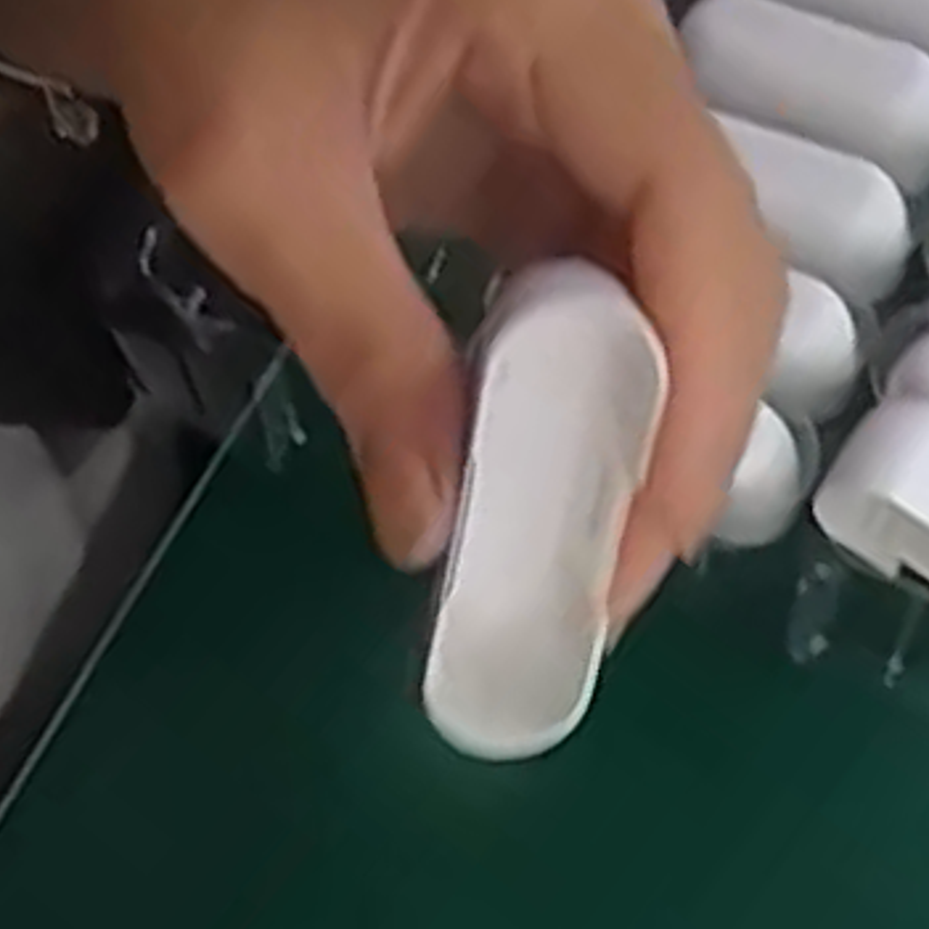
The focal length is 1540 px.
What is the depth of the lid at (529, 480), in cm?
20.6
